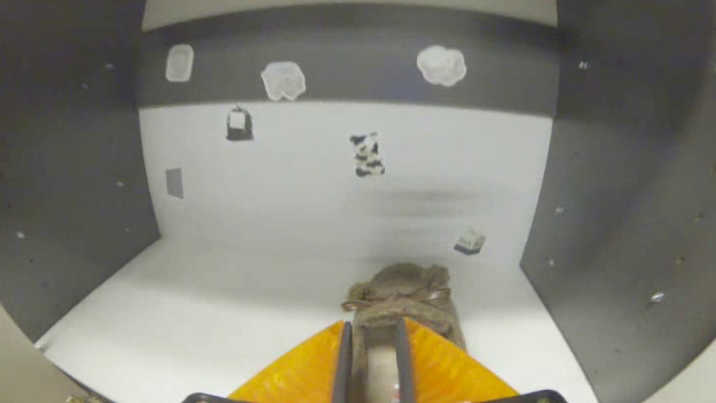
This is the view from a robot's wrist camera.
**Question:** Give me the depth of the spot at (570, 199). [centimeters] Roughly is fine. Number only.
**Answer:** 26

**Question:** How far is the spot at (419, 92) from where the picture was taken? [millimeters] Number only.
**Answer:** 293

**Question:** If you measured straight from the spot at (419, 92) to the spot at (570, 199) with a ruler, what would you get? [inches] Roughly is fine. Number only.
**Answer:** 8

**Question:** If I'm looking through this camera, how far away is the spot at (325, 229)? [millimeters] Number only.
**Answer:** 364

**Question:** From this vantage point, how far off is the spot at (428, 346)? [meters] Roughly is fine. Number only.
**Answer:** 0.12

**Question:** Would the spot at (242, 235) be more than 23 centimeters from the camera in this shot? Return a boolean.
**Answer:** true

